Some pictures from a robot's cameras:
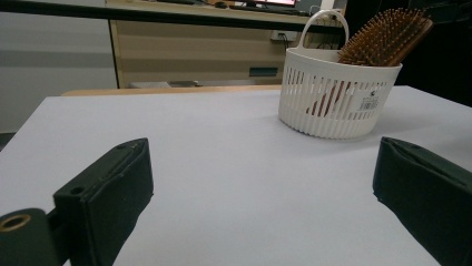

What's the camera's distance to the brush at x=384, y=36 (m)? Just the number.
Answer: 0.342
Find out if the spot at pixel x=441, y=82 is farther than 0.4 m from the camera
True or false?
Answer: True
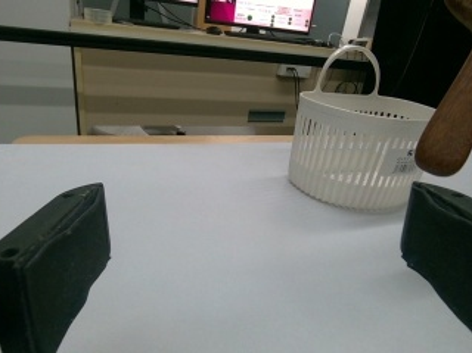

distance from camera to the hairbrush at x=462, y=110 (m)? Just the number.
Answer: 0.216
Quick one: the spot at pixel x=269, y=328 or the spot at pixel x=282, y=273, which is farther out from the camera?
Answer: spot at pixel x=282, y=273
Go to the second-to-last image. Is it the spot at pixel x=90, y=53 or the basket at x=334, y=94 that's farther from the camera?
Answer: spot at pixel x=90, y=53
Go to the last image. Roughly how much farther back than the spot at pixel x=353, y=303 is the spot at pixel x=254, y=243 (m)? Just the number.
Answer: 0.048
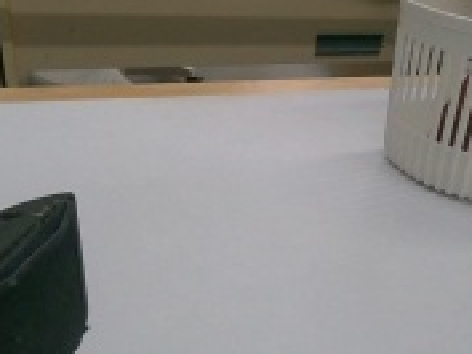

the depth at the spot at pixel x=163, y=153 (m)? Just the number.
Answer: 0.362
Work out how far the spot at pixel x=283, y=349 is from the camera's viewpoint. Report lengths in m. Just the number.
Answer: 0.211
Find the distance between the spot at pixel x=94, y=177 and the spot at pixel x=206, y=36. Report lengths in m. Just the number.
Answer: 1.239
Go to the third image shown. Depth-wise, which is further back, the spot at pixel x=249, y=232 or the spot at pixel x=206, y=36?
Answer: spot at pixel x=206, y=36
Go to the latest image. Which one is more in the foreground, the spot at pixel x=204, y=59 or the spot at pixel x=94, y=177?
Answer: spot at pixel x=94, y=177
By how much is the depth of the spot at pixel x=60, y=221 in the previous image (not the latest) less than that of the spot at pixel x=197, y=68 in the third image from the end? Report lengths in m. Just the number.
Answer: 1.403
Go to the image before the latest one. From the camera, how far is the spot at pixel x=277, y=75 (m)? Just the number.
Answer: 1.605
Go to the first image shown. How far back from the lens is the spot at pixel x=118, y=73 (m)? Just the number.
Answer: 1.299
